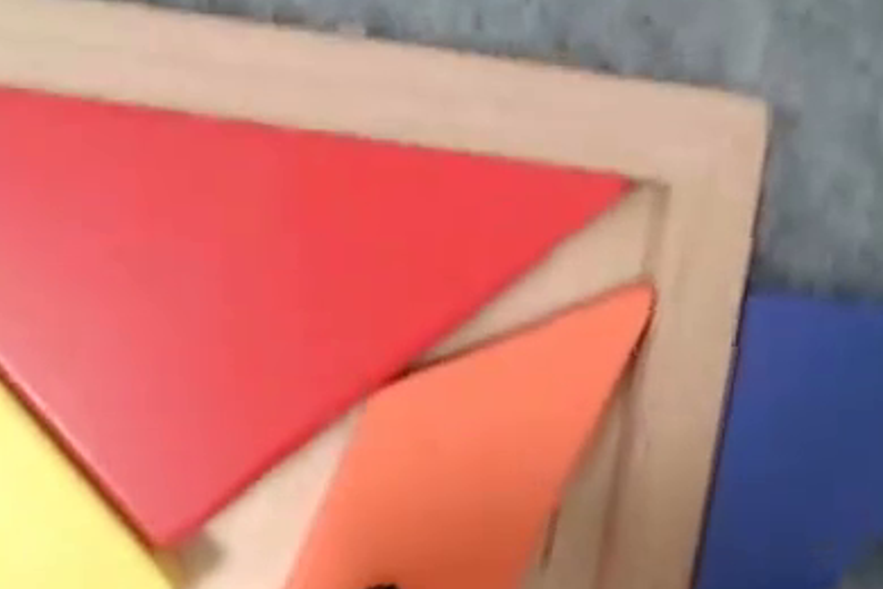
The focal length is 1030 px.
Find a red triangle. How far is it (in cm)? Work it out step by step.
Position in the image: (189, 286)
Opposite edges: (126, 512), (183, 113)
Apparent size = sqrt((183 - 126)^2 + (512 - 113)^2) = 403 px
Real size: about 4.6 cm
Distance = focal length * real size / apparent size = 1030 * 4.6 / 403 = 11.8 cm
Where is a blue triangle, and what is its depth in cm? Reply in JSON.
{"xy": [868, 408], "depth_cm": 12.3}
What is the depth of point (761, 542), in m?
0.13
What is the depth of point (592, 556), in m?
0.13
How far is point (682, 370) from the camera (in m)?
0.12
